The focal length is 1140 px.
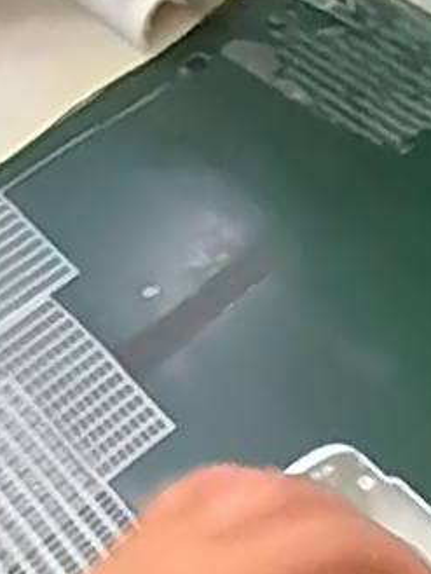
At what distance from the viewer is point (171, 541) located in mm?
327

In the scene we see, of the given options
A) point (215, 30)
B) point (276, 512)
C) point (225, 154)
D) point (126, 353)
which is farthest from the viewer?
point (215, 30)

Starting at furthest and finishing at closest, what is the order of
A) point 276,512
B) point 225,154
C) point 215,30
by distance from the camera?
point 215,30 > point 225,154 > point 276,512

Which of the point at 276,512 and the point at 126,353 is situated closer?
the point at 276,512

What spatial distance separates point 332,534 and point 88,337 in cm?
22.1

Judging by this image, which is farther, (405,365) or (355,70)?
(355,70)

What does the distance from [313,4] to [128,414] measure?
0.873 feet

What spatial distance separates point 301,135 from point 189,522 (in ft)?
0.927

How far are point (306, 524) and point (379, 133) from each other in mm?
294

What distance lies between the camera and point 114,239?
550 mm

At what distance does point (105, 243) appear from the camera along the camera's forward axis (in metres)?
0.551

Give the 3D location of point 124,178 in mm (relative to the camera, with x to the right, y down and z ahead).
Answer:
(-45, -54, 571)

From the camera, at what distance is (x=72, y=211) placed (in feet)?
1.851

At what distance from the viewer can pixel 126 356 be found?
50.7 centimetres

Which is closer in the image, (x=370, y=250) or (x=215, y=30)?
(x=370, y=250)

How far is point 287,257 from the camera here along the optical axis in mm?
525

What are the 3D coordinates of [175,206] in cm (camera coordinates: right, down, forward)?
(-1.9, -3.9, 55.3)

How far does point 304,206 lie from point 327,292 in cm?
5.0

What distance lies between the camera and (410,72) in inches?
23.10

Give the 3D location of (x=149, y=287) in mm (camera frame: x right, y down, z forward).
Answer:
(-30, 0, 528)

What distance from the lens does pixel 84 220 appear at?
1.843ft

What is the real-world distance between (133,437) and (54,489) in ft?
0.125

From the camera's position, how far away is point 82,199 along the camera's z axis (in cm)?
56.7
